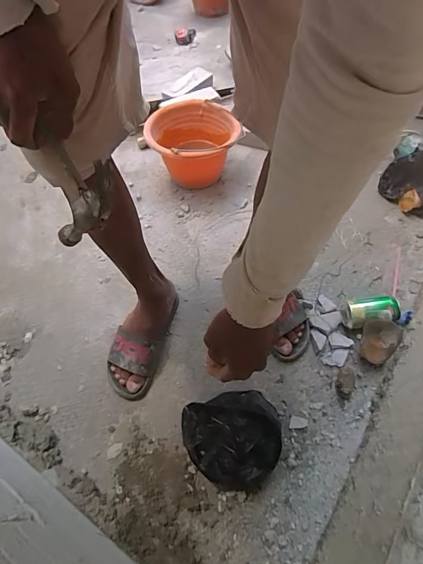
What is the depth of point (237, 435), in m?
0.686
